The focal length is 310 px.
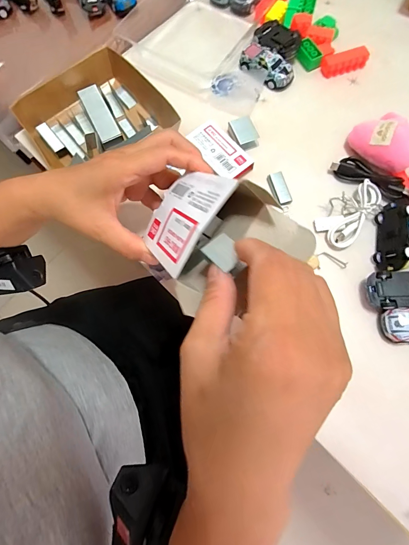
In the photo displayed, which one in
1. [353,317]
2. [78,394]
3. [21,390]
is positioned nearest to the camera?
[21,390]

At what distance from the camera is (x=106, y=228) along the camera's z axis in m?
0.229

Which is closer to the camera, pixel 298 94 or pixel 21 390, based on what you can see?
pixel 21 390

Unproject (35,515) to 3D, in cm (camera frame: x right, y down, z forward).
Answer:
(-10.2, 14.6, 19.5)

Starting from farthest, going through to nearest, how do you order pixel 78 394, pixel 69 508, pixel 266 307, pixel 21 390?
pixel 78 394
pixel 21 390
pixel 69 508
pixel 266 307

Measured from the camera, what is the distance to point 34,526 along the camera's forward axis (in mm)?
191

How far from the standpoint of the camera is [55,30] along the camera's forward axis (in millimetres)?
412

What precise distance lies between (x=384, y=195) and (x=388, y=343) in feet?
0.456

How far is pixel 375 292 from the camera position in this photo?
0.262 meters

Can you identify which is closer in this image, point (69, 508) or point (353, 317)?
point (69, 508)

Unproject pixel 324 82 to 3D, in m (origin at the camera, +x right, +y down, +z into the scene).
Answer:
(0.135, -0.217, 0.338)

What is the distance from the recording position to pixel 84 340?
38.4 centimetres

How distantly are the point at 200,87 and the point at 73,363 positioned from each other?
1.134 ft

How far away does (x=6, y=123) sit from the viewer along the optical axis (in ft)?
1.131

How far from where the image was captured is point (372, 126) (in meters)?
0.289

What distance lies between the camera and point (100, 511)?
0.788 ft

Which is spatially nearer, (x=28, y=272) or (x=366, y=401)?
(x=366, y=401)

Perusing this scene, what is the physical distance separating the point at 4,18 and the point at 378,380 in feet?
1.957

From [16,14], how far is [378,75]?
464 mm

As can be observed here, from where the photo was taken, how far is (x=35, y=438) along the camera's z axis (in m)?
0.229

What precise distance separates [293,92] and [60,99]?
264mm

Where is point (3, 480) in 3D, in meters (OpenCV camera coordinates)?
(-0.124, 0.127, 0.198)

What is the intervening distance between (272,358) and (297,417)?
0.029 m
